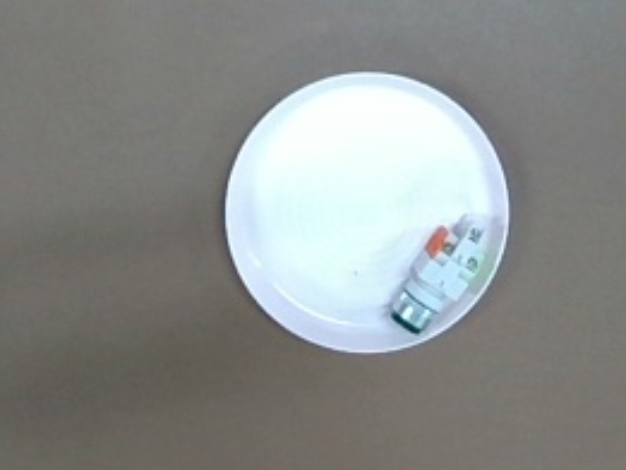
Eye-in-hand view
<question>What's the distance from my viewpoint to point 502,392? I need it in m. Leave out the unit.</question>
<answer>0.642</answer>
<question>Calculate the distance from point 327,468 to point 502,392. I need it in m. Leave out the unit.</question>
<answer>0.132</answer>
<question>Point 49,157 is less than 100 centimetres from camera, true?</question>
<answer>Yep</answer>
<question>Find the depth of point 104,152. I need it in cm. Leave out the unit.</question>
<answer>62.0</answer>
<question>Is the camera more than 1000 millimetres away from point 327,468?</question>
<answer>Nope</answer>
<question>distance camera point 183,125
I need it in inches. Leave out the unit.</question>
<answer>24.3</answer>
